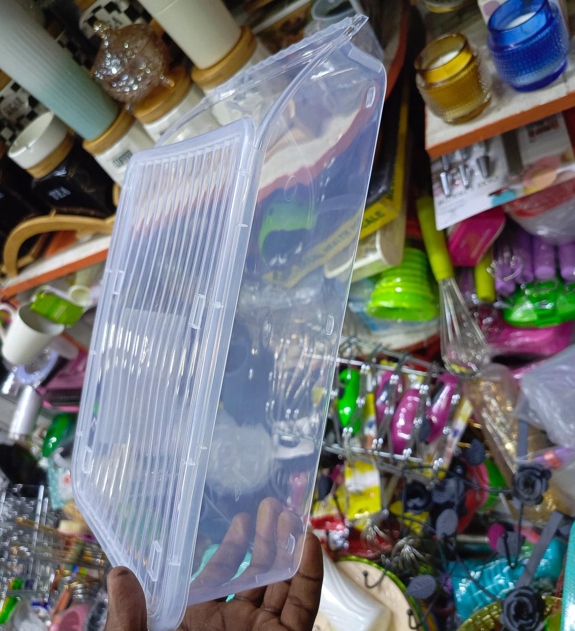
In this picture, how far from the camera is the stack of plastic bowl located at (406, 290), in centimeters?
87.6cm
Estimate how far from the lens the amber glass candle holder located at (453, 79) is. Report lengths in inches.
26.2in
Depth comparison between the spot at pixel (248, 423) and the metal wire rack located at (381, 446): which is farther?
the metal wire rack located at (381, 446)
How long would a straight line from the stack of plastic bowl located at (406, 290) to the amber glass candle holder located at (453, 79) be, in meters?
0.286m
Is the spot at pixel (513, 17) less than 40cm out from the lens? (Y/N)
N
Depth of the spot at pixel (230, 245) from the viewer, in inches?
21.0in
